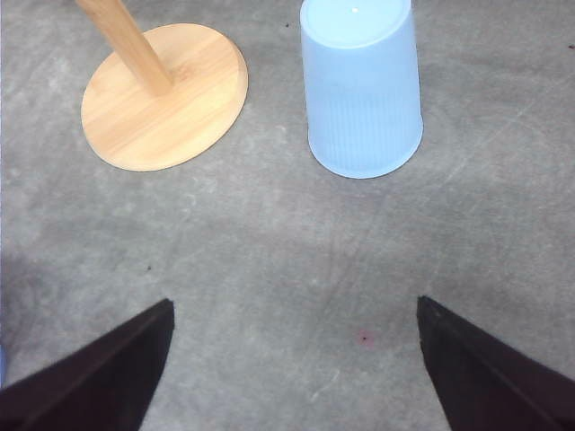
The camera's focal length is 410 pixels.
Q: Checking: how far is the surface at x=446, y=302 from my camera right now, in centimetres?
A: 24.6 centimetres
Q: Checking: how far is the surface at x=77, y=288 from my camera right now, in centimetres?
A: 29.8 centimetres
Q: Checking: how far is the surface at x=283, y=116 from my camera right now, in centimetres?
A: 32.6 centimetres
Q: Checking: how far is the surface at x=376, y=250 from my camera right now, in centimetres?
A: 26.7 centimetres
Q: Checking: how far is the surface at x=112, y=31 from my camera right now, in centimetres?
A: 28.2 centimetres
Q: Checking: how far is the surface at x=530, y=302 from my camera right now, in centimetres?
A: 23.7 centimetres
